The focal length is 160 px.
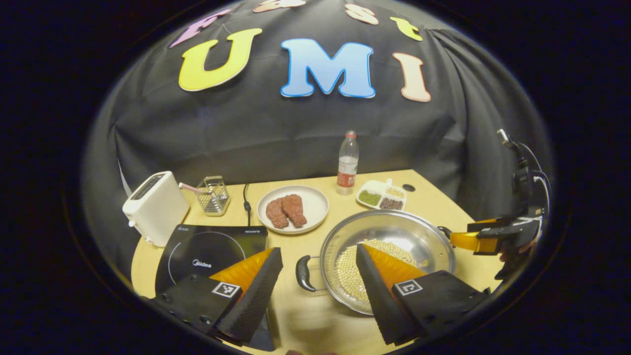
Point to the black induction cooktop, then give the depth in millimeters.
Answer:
(207, 251), 259 millimeters

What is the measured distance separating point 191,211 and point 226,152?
29.4cm

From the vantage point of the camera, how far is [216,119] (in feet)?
1.473

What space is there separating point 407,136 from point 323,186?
45.7cm

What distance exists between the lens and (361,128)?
1.820 ft

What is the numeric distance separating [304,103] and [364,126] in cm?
24.2

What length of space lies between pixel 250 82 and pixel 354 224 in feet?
1.926

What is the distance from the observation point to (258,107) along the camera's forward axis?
1.538 ft

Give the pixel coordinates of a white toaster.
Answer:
(156, 206)

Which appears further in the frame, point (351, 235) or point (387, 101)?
point (387, 101)

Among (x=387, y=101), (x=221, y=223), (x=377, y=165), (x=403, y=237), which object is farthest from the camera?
(x=377, y=165)

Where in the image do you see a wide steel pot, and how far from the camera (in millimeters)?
[394, 228], 330 millimeters

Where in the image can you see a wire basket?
(213, 196)

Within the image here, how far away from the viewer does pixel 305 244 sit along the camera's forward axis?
359 millimetres

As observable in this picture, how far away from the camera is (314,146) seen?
1.914 ft

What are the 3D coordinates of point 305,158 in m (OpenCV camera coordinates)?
(-0.036, -0.092, 0.604)

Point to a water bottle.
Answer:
[347,165]

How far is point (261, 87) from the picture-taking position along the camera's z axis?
432 mm

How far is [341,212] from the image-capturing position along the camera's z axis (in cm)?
46.0

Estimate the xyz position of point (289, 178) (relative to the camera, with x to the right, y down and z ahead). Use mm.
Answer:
(-104, -6, 637)

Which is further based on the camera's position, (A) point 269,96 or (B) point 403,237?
(A) point 269,96

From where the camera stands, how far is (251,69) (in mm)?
386
